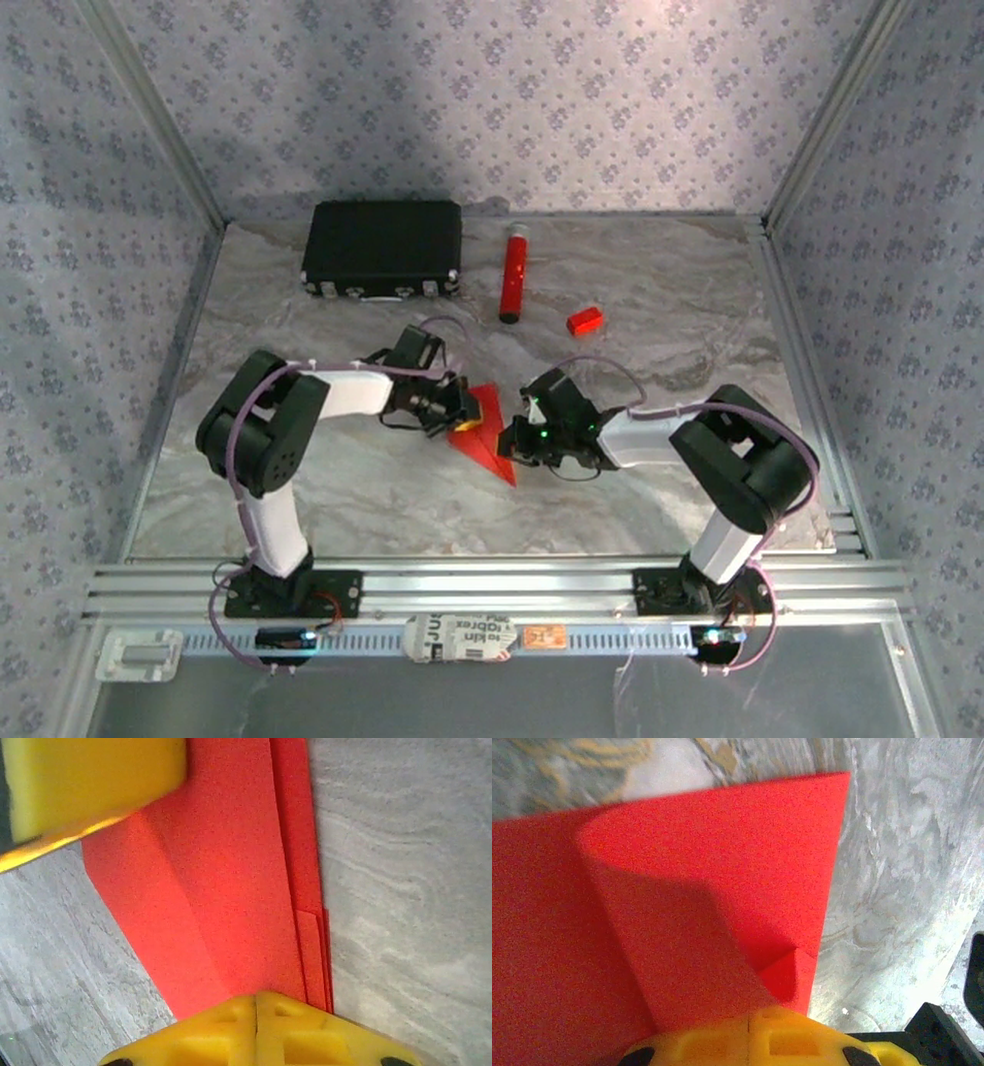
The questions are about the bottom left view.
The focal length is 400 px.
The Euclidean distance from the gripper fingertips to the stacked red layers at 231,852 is 4 centimeters.
